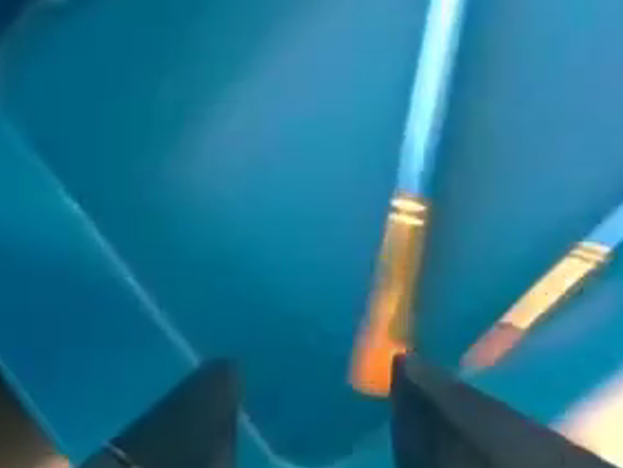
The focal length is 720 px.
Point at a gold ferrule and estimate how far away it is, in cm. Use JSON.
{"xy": [588, 253], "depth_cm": 17.8}
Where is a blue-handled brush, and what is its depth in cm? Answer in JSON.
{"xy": [386, 331], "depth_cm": 19.1}
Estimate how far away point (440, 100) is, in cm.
18.6
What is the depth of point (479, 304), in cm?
18.6
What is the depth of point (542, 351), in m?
0.161
